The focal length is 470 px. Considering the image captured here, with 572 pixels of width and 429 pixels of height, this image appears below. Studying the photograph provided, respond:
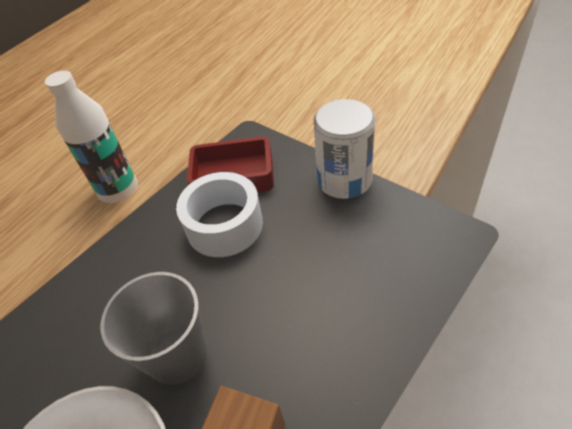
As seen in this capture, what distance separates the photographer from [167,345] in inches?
19.74

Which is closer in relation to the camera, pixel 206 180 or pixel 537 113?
pixel 206 180

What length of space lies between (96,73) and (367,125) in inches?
23.64

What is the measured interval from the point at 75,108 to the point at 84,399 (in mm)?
327

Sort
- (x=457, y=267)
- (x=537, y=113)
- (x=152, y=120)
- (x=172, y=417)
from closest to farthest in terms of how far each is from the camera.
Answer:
(x=172, y=417) < (x=457, y=267) < (x=152, y=120) < (x=537, y=113)

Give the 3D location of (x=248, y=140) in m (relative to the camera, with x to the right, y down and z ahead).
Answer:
(-0.054, -0.106, 0.667)

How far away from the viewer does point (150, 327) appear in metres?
0.49

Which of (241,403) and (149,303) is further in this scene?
(149,303)

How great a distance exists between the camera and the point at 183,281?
0.45m

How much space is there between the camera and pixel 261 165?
2.204 ft

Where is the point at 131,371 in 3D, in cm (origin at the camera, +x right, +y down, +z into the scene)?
(-16.2, 16.5, 49.1)

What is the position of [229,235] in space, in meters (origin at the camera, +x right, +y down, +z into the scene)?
(-0.067, 0.025, 0.549)

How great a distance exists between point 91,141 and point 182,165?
146 millimetres

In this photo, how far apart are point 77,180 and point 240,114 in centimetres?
27.1

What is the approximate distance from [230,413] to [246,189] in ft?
0.89

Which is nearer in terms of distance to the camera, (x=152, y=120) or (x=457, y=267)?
(x=457, y=267)

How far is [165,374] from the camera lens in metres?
0.44

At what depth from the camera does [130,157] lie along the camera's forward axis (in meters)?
0.72

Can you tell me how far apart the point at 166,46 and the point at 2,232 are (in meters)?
0.49

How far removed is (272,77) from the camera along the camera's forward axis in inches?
32.40

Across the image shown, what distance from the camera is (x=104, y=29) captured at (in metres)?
1.01

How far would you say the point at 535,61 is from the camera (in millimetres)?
2210

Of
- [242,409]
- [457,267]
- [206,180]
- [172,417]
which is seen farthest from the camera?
[206,180]
